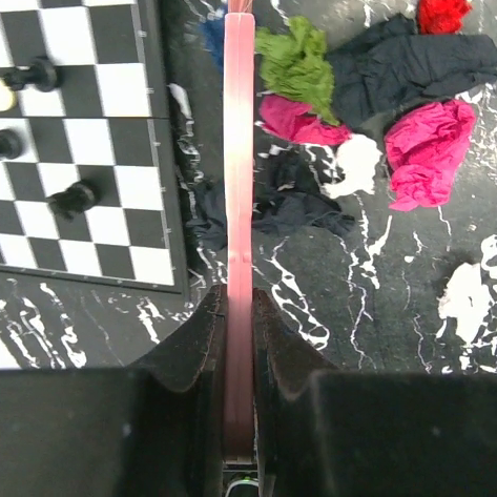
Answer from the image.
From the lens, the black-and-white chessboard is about 12.6 inches away.
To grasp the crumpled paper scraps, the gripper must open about 1.8 inches.
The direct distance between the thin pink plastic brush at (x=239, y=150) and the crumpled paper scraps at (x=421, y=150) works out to 6.4 inches.
